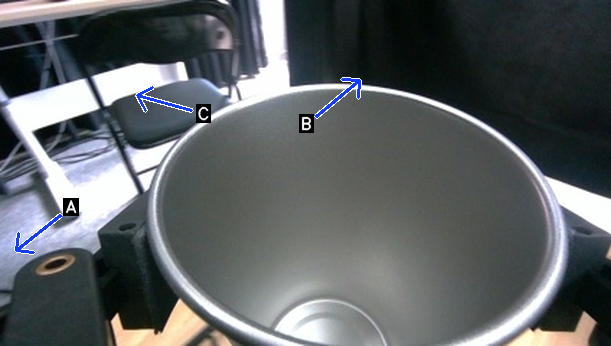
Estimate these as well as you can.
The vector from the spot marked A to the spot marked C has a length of 74 cm.
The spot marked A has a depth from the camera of 117 cm.
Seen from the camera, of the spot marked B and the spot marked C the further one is the spot marked B.
